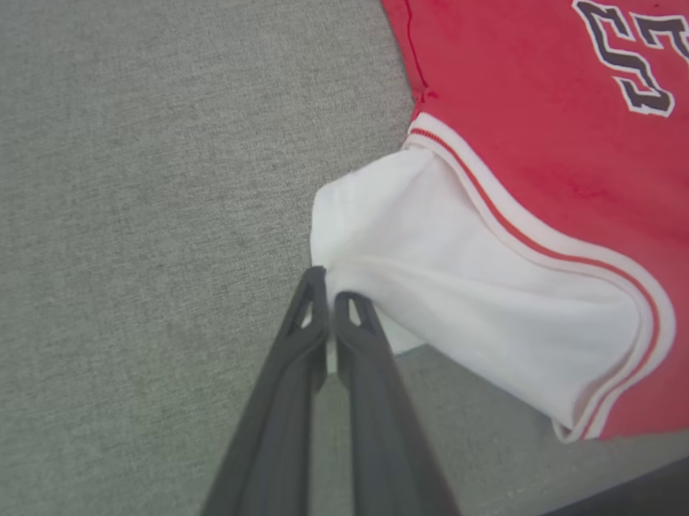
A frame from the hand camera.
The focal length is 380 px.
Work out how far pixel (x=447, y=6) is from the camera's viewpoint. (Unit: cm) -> approx. 17.5 cm
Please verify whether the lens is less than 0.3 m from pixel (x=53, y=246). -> yep
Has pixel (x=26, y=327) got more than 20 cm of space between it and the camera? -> nope
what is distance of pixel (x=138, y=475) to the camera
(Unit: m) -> approx. 0.131 m
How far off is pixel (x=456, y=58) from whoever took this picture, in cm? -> approx. 16.6 cm
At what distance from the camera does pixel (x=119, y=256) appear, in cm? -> approx. 14.7 cm
